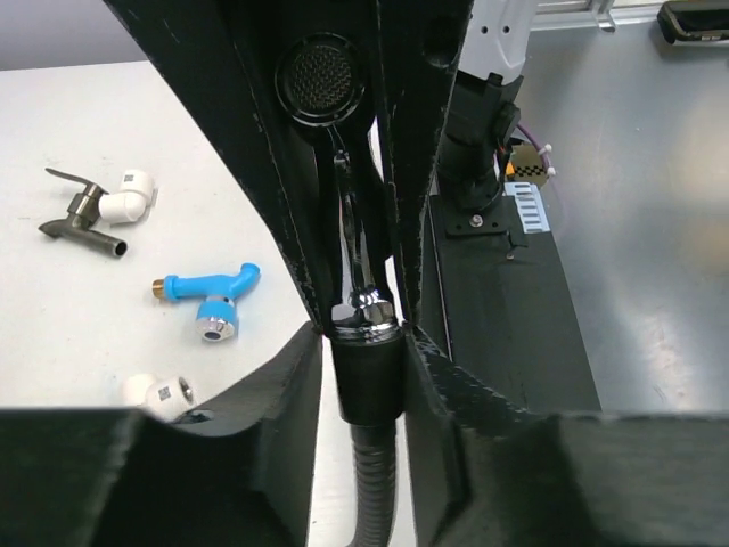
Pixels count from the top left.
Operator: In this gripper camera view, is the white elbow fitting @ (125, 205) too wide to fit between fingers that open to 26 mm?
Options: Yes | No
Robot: Yes
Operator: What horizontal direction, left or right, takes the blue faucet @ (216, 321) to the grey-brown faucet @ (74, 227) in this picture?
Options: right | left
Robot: left
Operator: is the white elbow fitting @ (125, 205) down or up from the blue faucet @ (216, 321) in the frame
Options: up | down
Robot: up
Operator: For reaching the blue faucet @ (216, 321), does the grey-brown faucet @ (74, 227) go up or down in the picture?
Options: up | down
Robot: down
